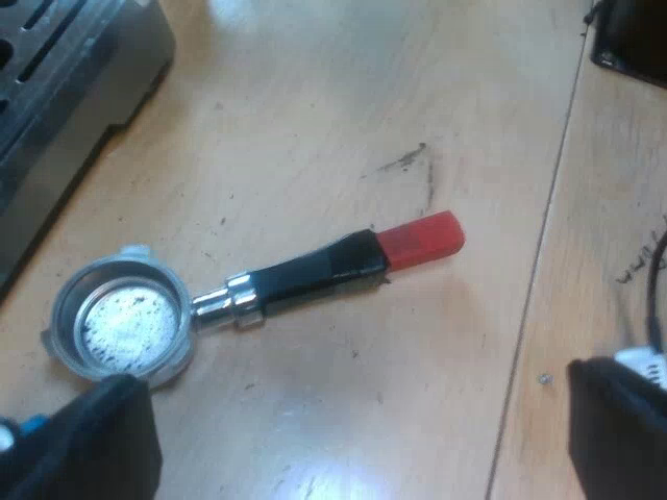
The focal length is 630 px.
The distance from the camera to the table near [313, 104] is 40.0 centimetres.
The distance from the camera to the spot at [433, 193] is 38.1 centimetres.
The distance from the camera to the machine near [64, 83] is 31.3 centimetres.
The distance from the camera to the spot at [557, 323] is 34.9 centimetres.
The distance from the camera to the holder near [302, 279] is 31.4 centimetres.
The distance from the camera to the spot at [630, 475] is 9.9 centimetres.
